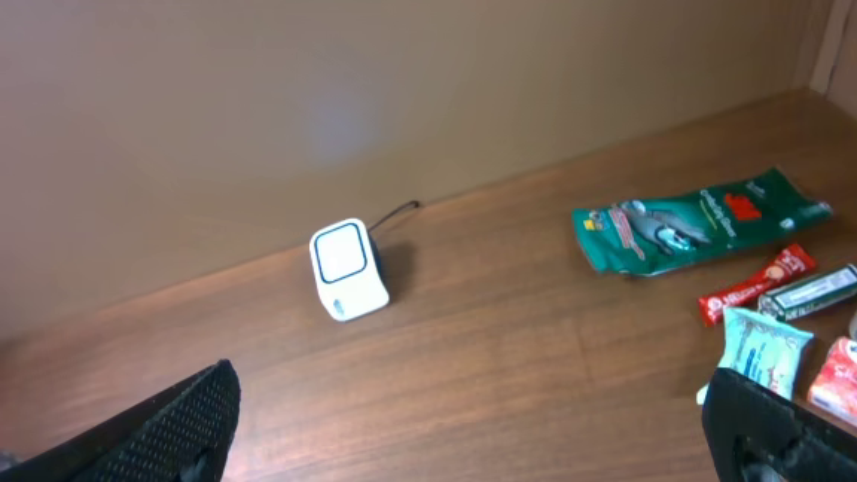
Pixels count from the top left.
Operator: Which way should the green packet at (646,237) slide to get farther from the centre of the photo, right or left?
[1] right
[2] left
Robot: [1]
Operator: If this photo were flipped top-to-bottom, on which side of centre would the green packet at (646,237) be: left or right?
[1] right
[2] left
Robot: [1]
